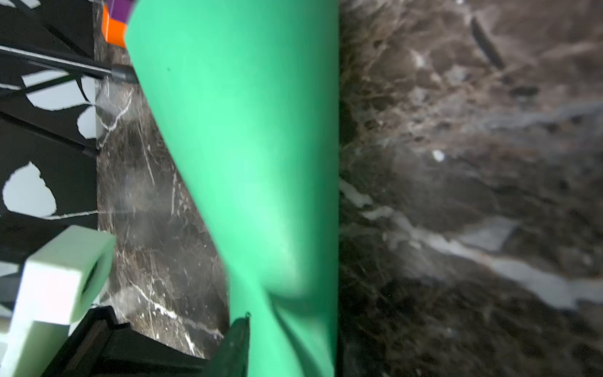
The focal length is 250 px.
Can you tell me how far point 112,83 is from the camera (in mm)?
368

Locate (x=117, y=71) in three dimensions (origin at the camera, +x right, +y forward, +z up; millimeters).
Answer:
(-201, 254, 120)

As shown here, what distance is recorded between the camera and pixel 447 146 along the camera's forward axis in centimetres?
7.7

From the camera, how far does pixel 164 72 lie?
0.083 m

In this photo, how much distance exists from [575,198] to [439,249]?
3.2cm

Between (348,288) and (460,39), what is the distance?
0.287ft

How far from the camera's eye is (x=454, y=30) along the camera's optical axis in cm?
7.5

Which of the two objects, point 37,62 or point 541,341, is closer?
point 541,341

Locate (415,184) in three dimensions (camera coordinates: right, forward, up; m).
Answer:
(0.037, 0.084, 0.001)

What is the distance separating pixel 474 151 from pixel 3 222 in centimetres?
17.9

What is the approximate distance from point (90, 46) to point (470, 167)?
69.3cm

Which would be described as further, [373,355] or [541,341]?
[373,355]

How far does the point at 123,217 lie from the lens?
344 millimetres

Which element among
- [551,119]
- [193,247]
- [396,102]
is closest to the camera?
[551,119]

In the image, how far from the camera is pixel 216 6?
0.071m

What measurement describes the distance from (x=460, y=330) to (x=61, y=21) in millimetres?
728

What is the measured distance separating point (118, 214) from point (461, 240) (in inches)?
17.22

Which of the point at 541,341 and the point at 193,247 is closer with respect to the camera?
the point at 541,341

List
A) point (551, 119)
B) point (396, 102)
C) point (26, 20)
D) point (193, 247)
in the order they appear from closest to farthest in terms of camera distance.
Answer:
point (551, 119) → point (396, 102) → point (193, 247) → point (26, 20)

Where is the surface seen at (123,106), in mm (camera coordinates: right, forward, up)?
(-250, 326, 107)

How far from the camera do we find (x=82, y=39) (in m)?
0.472

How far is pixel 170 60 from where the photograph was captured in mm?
80

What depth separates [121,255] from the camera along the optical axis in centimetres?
35.6
